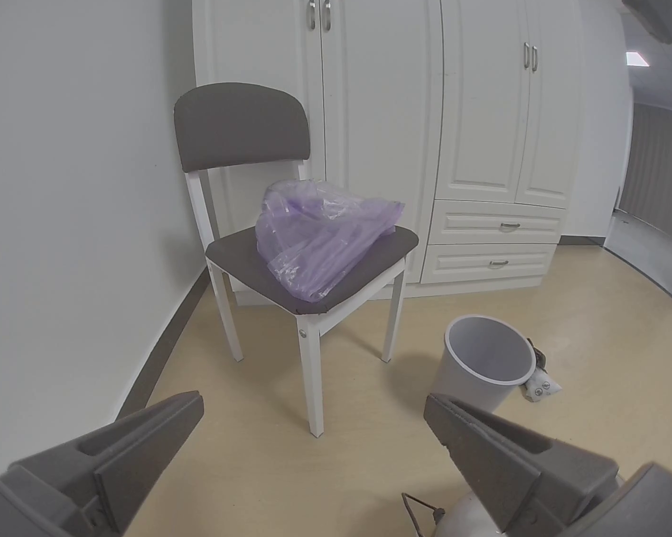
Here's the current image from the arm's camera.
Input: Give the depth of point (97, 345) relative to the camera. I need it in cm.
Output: 42.2 cm
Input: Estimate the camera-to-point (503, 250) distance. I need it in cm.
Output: 101.2 cm
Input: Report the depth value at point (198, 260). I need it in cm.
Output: 108.1 cm
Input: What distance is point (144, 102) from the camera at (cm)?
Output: 60.7 cm
